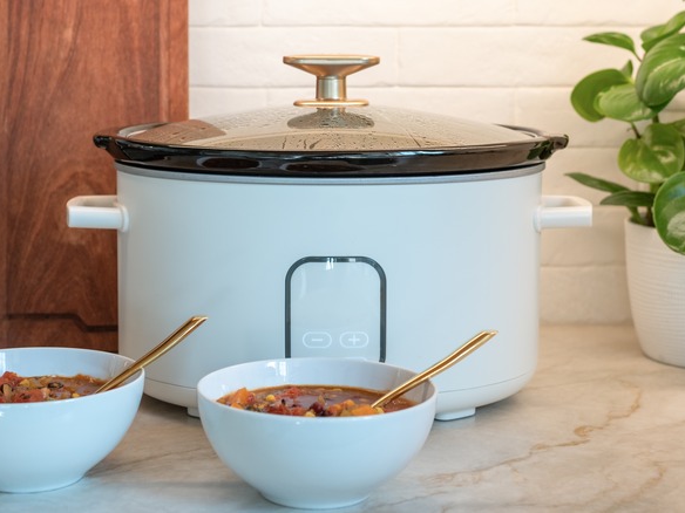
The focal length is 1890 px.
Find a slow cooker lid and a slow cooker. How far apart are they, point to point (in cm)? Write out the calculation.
Slow cooker lid: at (331, 136), depth ~ 141.8 cm
Slow cooker: at (331, 238), depth ~ 140.0 cm
Gap in the image plane ~ 7.7 cm
Depth gap = 141.8 - 140.0 = 1.8 cm
Total distance = sqrt(gap in the image plane**2 + depth gap**2) = sqrt(7.7**2 + 1.8**2) = 7.9 cm
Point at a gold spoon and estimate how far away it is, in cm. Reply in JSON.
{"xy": [438, 367], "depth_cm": 135.0}
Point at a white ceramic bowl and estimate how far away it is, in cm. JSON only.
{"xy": [314, 440], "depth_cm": 124.5}
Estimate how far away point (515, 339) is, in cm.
148.1
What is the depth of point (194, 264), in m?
1.430
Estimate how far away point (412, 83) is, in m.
1.812
